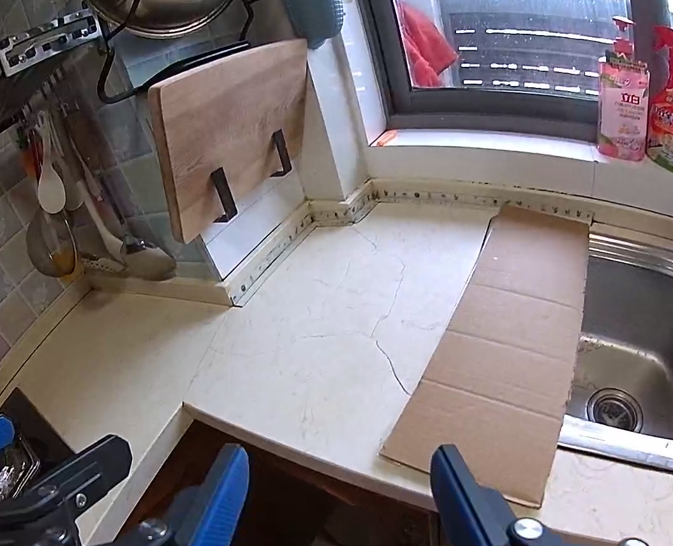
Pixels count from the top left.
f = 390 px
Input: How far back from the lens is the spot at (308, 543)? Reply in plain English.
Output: The distance from the camera to the spot at (308, 543) is 86.5 cm.
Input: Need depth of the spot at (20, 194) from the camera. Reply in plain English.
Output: Seen from the camera, the spot at (20, 194) lies at a depth of 66.4 cm.
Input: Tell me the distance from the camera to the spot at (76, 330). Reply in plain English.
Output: The picture puts the spot at (76, 330) at a depth of 70.6 cm.
